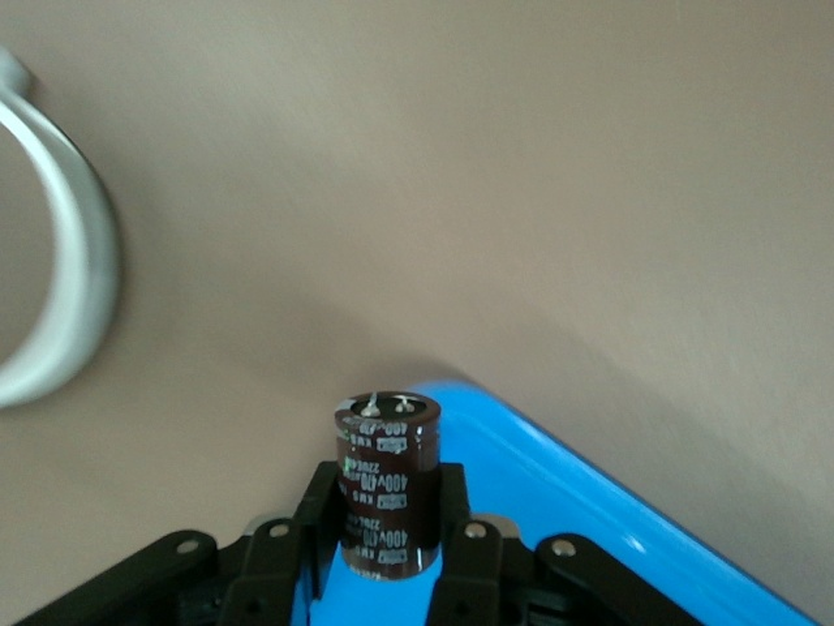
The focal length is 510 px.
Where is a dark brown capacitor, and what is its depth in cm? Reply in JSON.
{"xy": [387, 481], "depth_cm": 13.3}
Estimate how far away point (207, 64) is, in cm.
23.9
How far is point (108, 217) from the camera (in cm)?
25.0
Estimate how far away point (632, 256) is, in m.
0.229
